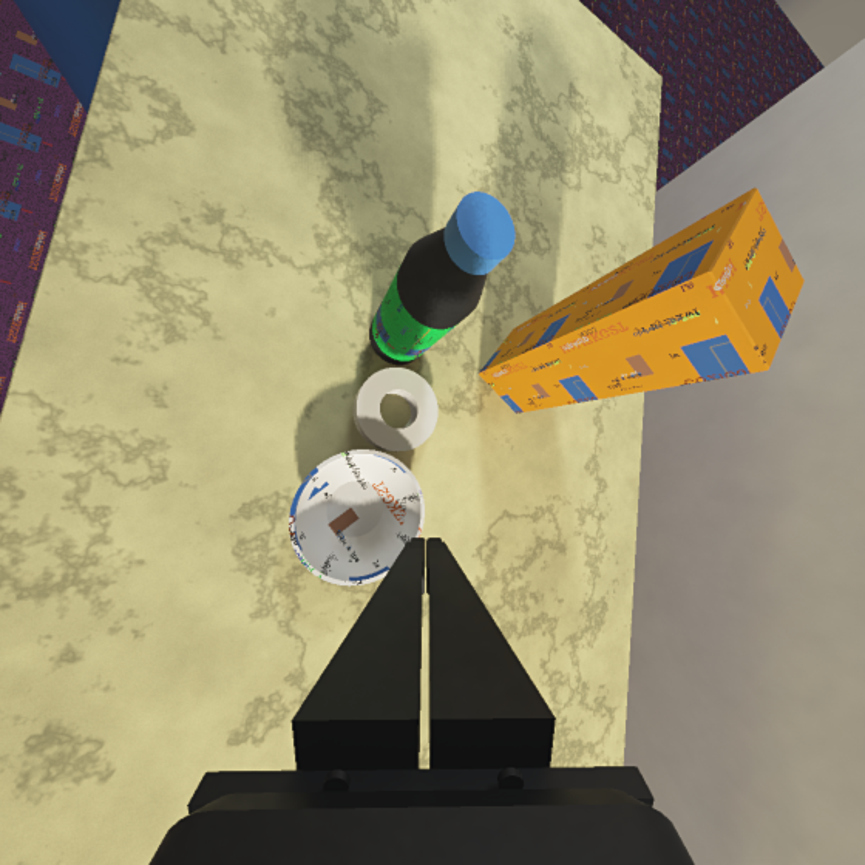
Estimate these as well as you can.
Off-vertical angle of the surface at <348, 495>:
90°
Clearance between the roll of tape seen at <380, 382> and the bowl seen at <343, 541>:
0.8cm
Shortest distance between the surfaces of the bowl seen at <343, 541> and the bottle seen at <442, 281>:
7.8cm
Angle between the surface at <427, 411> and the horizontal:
0°
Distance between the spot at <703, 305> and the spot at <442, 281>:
11.9cm
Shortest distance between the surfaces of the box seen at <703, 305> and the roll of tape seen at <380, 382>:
6.0cm
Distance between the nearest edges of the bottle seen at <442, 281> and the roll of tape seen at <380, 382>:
0.7cm
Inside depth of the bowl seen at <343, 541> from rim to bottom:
3.1cm
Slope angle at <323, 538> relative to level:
41°
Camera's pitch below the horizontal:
67°
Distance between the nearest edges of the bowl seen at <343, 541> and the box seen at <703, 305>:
12.0cm
